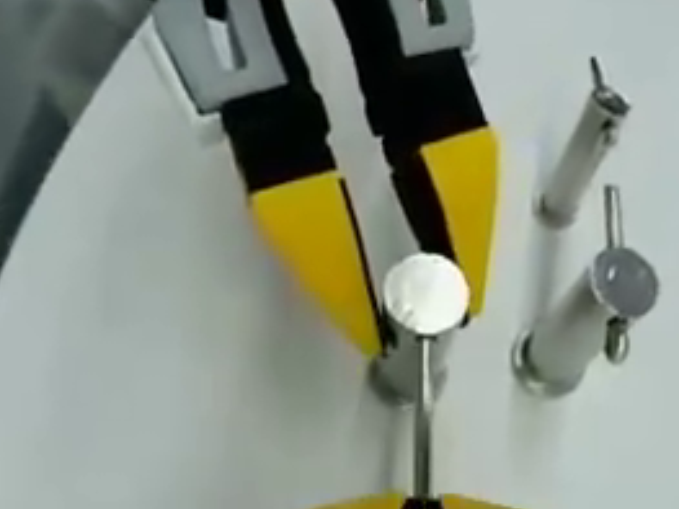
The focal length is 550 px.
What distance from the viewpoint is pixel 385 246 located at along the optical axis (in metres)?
0.199

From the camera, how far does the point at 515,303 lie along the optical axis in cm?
18.5

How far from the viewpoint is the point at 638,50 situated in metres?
0.252

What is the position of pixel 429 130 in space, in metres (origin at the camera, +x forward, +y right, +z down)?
(0.128, 0.021, -0.030)

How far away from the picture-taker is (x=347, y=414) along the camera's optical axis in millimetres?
170

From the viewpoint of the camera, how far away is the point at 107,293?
194mm

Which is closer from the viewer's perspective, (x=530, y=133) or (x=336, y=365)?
(x=336, y=365)

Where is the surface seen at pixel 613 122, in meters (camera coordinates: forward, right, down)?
(0.148, 0.082, -0.041)

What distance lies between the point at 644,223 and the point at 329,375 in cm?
14.0

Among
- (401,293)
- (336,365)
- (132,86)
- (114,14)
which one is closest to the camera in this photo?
(401,293)

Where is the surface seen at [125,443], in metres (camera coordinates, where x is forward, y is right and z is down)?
(0.167, -0.073, 0.062)

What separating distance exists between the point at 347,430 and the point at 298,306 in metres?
0.046

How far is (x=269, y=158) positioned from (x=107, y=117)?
157mm

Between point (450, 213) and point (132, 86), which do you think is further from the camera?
point (132, 86)

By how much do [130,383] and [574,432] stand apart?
0.497 ft

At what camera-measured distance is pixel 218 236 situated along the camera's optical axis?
0.204m

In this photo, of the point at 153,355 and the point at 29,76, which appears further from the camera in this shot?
the point at 29,76

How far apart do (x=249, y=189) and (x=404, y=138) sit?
0.040m

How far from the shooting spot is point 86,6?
26.8 cm

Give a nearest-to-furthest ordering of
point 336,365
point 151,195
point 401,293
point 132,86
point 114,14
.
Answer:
point 401,293 < point 336,365 < point 151,195 < point 132,86 < point 114,14

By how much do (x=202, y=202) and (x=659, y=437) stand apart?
0.191 metres

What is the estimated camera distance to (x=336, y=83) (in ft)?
0.787

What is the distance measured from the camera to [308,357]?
180mm
